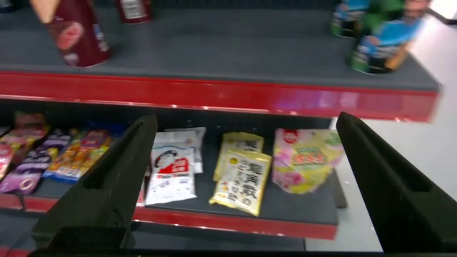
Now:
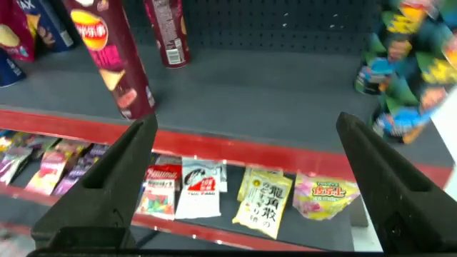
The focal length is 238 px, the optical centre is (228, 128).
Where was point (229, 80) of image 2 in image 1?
[196, 32]
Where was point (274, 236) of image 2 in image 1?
[256, 213]
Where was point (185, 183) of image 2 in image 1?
[155, 166]
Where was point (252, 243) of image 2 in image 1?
[233, 223]
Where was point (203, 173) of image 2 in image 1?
[174, 154]
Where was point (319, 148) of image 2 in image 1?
[300, 81]
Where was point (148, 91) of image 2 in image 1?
[97, 31]
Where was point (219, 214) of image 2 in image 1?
[195, 196]
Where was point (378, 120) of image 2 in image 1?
[359, 47]
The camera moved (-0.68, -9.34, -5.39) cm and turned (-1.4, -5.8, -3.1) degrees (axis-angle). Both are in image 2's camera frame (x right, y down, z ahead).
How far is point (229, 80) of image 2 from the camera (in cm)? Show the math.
In image 1: (196, 32)
Lens distortion: small
With the camera's turn undone = (196, 32) rotated by (1.4, 5.8, 3.1) degrees = (225, 25)
Parallax in y = 25 - 80 = -55 px
Pixels from centre = 25 - 128 = -103 px
Depth = (focal length * move down - pixels from centre * move ahead) / parallax = (238 * (-9.34) - (-103) * (-5.39)) / (-55) = (-2222.92 - 555.17) / (-55) = -2778.09 / (-55) = 50.5 cm
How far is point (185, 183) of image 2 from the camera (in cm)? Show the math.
In image 1: (155, 166)
Lens distortion: small
With the camera's turn undone = (155, 166) rotated by (1.4, 5.8, 3.1) degrees = (179, 156)
Parallax in y = 156 - 183 = -27 px
Pixels from centre = 156 - 128 = 28 px
Depth = (focal length * move down - pixels from centre * move ahead) / parallax = (238 * (-9.34) - 28 * (-5.39)) / (-27) = (-2222.92 - (-150.92)) / (-27) = -2072 / (-27) = 76.7 cm
